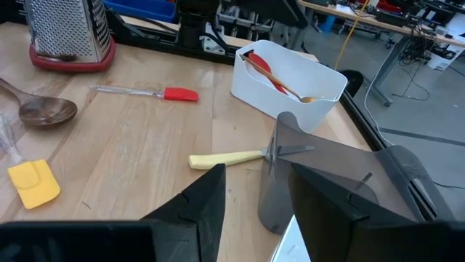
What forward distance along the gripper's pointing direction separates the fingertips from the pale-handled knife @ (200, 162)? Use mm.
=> 175
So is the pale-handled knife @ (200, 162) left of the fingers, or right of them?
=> left
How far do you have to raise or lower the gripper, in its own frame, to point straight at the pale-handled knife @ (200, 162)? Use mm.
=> down 87
